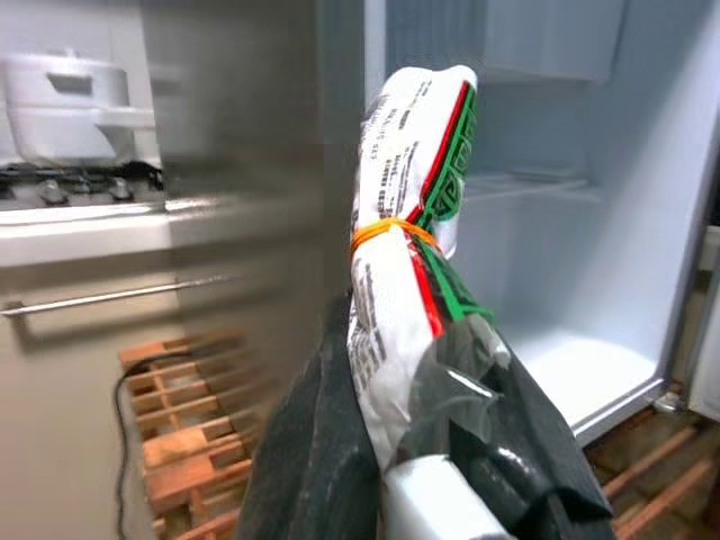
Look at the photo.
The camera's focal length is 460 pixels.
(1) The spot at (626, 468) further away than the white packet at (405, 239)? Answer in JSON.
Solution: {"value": true}
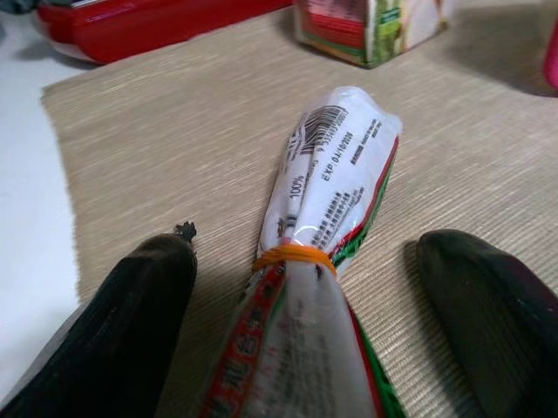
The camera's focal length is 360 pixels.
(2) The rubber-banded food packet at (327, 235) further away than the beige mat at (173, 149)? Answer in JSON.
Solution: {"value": false}
